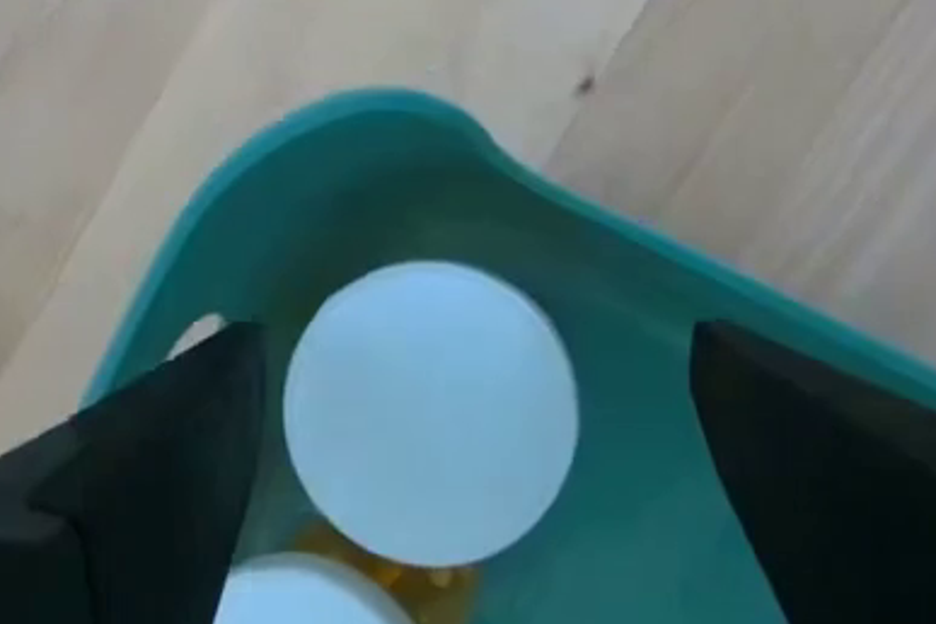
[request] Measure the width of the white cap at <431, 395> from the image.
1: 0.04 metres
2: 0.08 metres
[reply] 1: 0.04 metres
